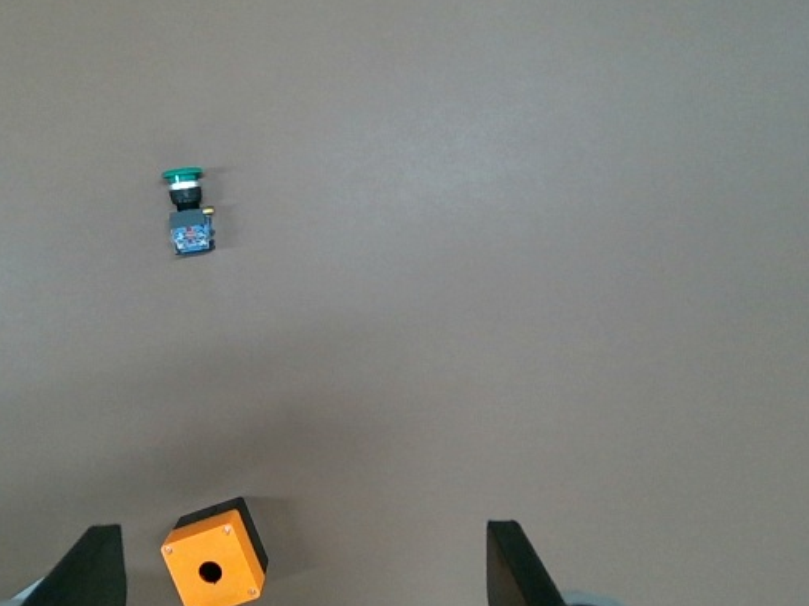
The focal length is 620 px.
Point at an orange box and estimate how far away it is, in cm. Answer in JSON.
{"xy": [217, 562], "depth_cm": 57.4}
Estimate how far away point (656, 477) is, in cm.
62.1
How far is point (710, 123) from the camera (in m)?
0.579
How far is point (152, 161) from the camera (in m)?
0.590
